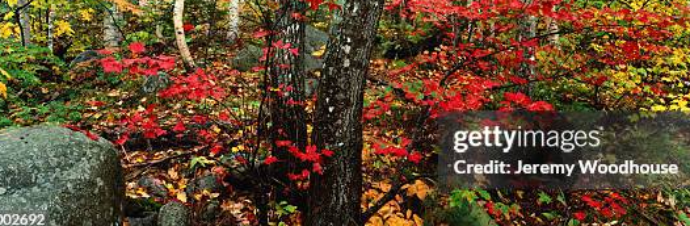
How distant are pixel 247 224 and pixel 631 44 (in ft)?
17.4

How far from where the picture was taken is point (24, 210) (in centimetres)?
313

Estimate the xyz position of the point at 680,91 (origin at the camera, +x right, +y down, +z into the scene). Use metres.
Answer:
(6.02, -0.39, 7.38)

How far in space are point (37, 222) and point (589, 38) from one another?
9.78 metres

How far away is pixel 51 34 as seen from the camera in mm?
10554

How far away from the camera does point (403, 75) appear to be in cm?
916

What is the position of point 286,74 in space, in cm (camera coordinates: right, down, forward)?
(-60, -40, 446)

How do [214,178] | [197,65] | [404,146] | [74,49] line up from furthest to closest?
1. [74,49]
2. [197,65]
3. [214,178]
4. [404,146]

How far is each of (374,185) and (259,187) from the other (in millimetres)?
1277

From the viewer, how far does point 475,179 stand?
5587mm

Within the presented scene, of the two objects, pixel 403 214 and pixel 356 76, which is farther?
pixel 403 214

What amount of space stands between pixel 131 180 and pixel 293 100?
218 centimetres

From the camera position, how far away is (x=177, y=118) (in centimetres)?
638

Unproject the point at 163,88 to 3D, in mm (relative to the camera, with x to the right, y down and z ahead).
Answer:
(-3277, -441, 7898)

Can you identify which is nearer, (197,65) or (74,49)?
(197,65)

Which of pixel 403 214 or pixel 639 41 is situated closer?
pixel 403 214

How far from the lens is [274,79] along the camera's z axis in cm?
444

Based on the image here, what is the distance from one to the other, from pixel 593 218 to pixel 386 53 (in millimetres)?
6500

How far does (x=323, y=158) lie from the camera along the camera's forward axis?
12.4 ft

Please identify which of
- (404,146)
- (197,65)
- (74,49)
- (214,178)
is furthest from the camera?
(74,49)

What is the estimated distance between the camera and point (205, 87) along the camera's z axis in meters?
3.86

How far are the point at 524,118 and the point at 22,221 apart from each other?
4908mm

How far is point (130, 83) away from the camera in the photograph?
343 inches
